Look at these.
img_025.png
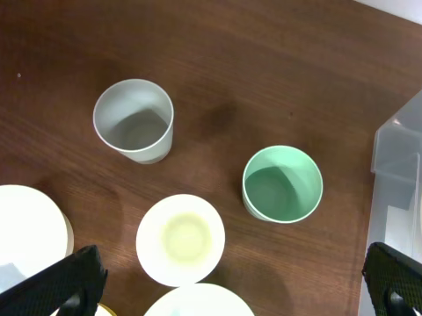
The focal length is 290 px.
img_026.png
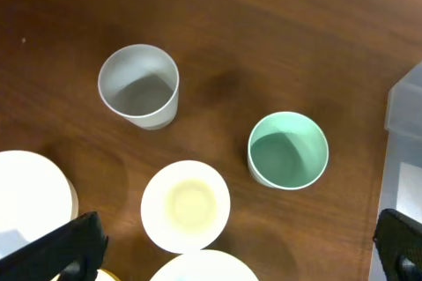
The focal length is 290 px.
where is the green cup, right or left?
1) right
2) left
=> 1
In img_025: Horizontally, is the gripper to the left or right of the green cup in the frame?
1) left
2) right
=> 1
